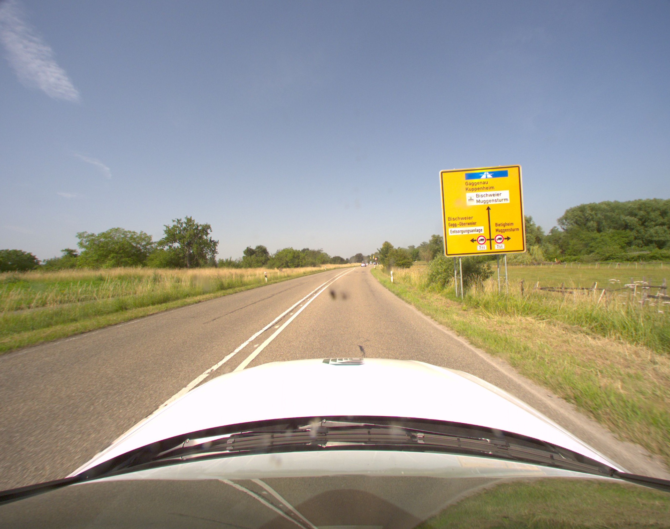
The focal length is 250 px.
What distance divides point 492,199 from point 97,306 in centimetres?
1487

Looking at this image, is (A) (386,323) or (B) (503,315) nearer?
(A) (386,323)

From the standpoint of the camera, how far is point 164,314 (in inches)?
316

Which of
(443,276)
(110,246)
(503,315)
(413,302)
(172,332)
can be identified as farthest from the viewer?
(110,246)

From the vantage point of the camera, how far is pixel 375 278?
26708 millimetres

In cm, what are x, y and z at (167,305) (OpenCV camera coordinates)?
(-648, 159, 945)

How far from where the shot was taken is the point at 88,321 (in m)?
7.22

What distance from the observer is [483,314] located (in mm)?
7728

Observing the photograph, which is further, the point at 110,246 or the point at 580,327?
the point at 110,246

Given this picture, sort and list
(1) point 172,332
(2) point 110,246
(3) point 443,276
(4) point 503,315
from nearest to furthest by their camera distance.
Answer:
(1) point 172,332
(4) point 503,315
(3) point 443,276
(2) point 110,246

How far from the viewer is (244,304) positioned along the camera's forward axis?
10.0m

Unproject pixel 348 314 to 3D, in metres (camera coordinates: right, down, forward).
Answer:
(0.28, 1.58, 7.77)

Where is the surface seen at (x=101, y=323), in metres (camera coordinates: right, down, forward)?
(-6.32, 1.60, 6.66)

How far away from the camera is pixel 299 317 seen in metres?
7.47

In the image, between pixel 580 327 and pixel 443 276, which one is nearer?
pixel 580 327

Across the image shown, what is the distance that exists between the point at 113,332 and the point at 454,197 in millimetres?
11540

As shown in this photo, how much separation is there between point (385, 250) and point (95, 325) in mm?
69705

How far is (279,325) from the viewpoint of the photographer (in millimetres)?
6446

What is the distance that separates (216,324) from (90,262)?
47239 mm

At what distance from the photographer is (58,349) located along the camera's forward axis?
4.81m

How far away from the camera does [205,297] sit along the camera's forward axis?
1161 centimetres

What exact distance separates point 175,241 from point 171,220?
10.9 ft

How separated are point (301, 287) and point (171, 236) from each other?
3499cm
